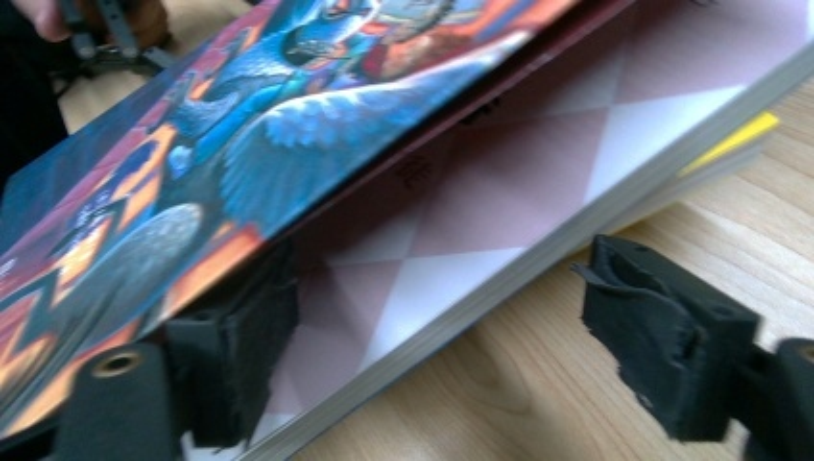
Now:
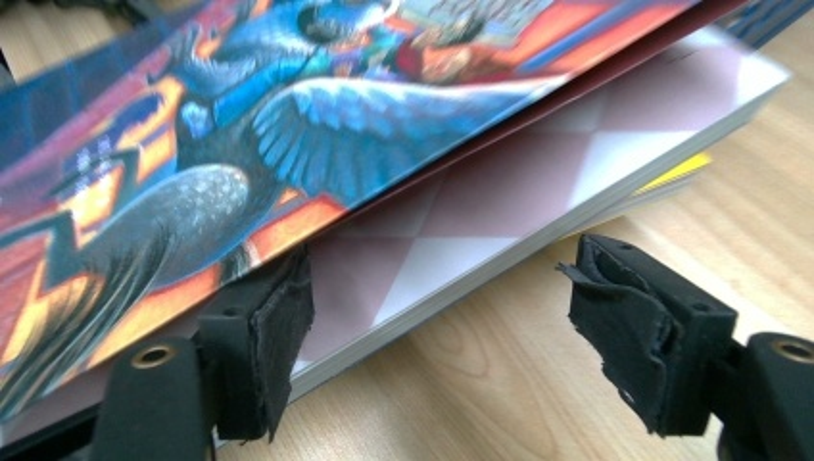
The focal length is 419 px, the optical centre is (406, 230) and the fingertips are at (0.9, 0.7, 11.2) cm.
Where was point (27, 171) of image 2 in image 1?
[39, 234]
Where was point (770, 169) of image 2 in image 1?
out of view
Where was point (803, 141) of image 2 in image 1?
out of view
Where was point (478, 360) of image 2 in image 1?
[519, 392]
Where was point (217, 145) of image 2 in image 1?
[190, 183]
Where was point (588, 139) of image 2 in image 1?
[605, 115]
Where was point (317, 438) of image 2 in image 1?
out of view
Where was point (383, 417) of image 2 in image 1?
out of view
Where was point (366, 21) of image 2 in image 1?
[343, 33]
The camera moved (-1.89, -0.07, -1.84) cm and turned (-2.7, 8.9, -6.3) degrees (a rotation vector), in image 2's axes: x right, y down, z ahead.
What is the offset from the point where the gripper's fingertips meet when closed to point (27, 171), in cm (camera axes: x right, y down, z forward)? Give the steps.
Match in image 1: (39, 234)
Lens distortion: small
Without the rotation = (39, 234) rotated by (2.7, -8.9, 6.3) degrees = (-93, 162)
Parallax in x = -93 − 27 = -120 px
Pixels from centre = -93 − 406 = -499 px
Depth = (focal length × move right − pixels from centre × move ahead) / parallax = (419 × (-1.89) − (-499) × (-1.84)) / (-120) = (-791.91 − 918.16) / (-120) = -1710.07 / (-120) = 14.3 cm
Right of the camera ≈ -13.1 cm
Down from the camera ≈ -2.0 cm
From the fingertips = (right, down, depth) − fingertips = (-13.1, -2.0, 14.3) − (0.9, 0.7, 11.2) = (-14.0, -2.7, 3.1) cm
Would closing now pinch that exact spot? no
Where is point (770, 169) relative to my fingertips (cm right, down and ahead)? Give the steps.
Match in image 1: out of view, so can't triangulate
Depth ≈ 18.8 cm
Right of the camera ≈ 16.5 cm
Down from the camera ≈ -2.7 cm
From the fingertips = (right, down, depth) − fingertips = (16.5, -2.7, 18.8) − (0.9, 0.7, 11.2) = (15.6, -3.4, 7.6) cm
Would closing now pinch that exact spot? no
